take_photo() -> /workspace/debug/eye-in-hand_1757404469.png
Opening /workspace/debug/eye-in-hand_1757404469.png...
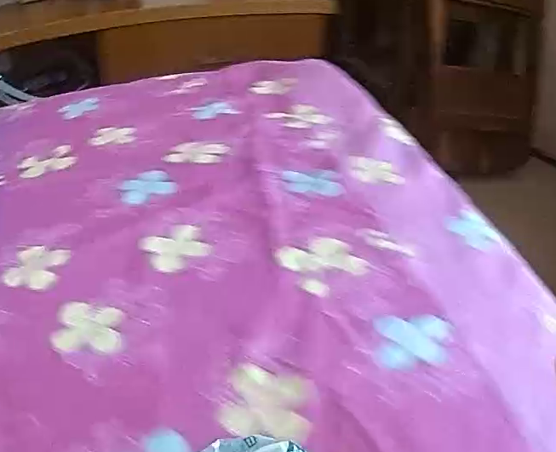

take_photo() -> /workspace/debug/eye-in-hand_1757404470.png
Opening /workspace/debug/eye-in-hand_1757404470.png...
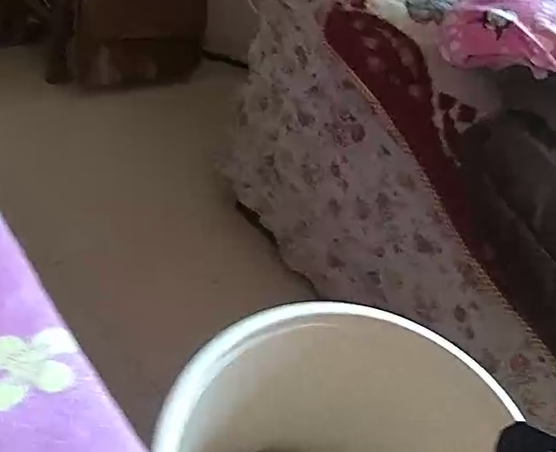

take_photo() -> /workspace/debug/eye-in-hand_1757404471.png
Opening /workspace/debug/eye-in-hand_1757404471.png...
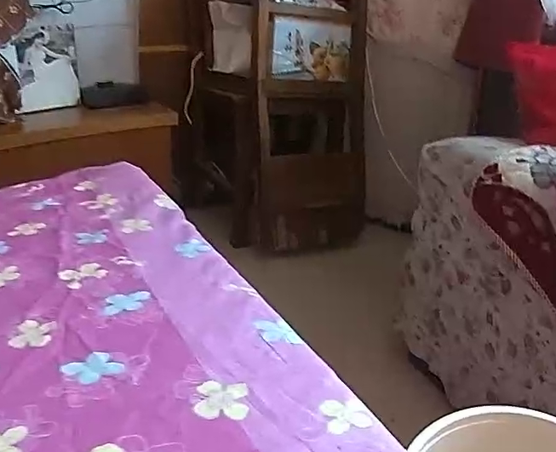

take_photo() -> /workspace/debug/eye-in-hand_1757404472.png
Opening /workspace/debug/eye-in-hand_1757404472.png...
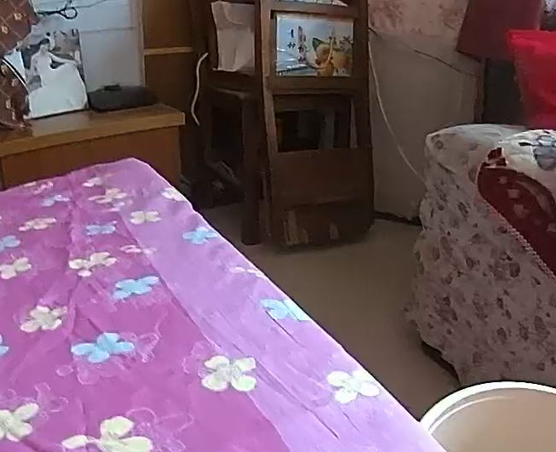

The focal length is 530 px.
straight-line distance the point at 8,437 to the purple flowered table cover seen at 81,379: 0.066m
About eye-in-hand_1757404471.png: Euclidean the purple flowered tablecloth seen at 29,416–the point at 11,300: 0.162m
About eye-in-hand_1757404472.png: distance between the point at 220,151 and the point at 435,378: 1.088m
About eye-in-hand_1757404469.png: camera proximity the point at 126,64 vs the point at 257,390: the point at 257,390
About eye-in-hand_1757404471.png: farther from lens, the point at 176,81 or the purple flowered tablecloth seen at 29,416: the point at 176,81
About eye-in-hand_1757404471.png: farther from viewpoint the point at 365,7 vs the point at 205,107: the point at 205,107
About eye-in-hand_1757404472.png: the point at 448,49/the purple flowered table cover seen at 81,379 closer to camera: the purple flowered table cover seen at 81,379
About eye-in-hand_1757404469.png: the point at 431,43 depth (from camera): 1.140m
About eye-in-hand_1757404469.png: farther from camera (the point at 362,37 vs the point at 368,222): the point at 362,37
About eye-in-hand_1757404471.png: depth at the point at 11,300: 0.417m
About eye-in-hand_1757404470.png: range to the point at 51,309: 0.193m
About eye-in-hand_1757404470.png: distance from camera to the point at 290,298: 0.871m
